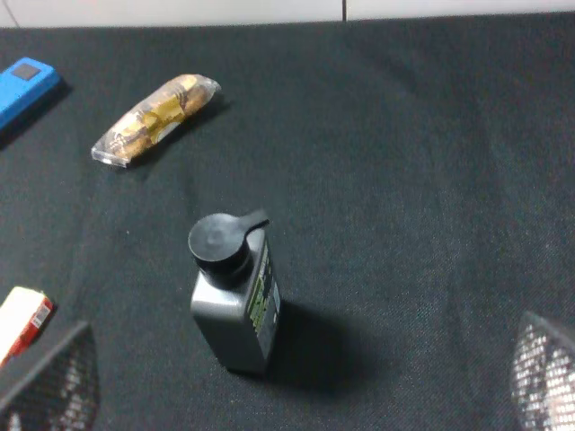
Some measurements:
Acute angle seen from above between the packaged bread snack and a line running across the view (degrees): 41
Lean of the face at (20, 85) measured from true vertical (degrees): 88
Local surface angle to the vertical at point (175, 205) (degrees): 90
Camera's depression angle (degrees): 53
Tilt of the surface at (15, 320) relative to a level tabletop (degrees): 1
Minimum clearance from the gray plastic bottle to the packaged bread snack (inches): 8.0
